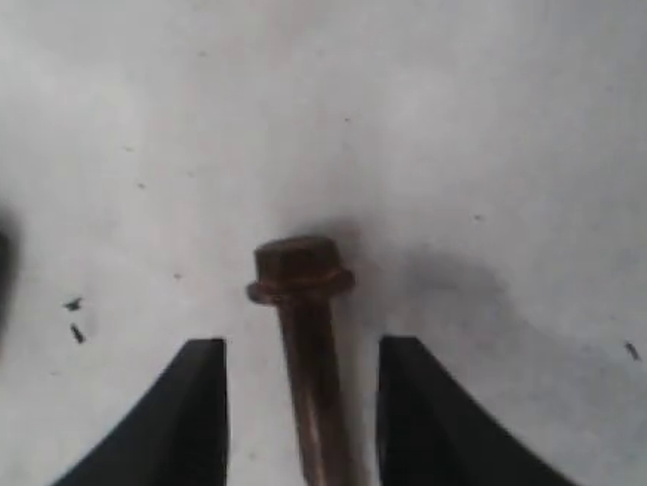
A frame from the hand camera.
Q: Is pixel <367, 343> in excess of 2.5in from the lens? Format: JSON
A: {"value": true}
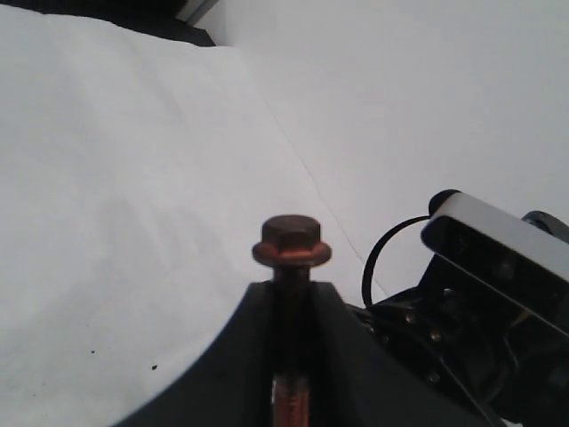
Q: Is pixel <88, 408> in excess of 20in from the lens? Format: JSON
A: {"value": false}
